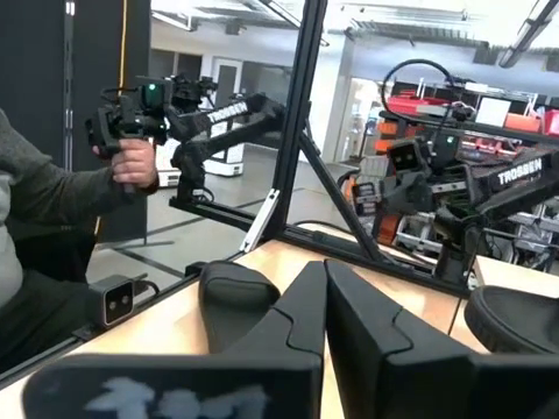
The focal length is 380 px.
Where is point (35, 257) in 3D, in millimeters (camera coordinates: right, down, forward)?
(-601, 119, 927)

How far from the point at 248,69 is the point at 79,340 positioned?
16.167 ft

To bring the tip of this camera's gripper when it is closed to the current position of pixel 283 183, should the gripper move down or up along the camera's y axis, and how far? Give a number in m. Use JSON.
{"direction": "up", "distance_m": 0.074}

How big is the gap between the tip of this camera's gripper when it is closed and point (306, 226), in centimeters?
80.1

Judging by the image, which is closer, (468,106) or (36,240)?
(36,240)

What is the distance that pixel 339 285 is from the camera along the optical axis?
8.5 centimetres

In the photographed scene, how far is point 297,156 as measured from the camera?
77.9cm

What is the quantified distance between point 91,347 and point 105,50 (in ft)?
7.789

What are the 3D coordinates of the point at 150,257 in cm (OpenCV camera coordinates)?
(-88.1, 33.2, 258.7)

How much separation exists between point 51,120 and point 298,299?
100.21 inches

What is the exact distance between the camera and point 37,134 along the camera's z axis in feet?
7.056

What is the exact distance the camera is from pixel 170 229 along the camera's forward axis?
316.8 cm

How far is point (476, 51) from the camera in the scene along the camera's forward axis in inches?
170.02

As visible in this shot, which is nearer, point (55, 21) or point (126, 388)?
point (126, 388)

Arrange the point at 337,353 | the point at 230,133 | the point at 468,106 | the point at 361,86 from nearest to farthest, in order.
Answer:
1. the point at 337,353
2. the point at 230,133
3. the point at 468,106
4. the point at 361,86

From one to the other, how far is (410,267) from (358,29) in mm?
4684

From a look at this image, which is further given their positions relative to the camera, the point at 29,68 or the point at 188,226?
the point at 188,226

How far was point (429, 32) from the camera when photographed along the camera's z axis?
4443 millimetres

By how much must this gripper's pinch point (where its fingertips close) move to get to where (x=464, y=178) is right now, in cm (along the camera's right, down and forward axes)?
(26.4, -6.5, 44.5)

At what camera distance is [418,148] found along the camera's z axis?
22.70 inches

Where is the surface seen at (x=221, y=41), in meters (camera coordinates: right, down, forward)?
(-0.764, -2.243, 5.005)

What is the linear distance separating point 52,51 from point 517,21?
174.21 inches

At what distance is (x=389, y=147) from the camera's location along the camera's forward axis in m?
0.602

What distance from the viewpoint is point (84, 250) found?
101.5 cm

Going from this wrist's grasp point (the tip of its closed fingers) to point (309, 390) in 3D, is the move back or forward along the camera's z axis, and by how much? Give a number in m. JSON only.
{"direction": "back", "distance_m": 0.074}

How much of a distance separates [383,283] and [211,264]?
1.065ft

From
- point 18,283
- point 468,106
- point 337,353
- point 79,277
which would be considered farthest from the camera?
point 468,106
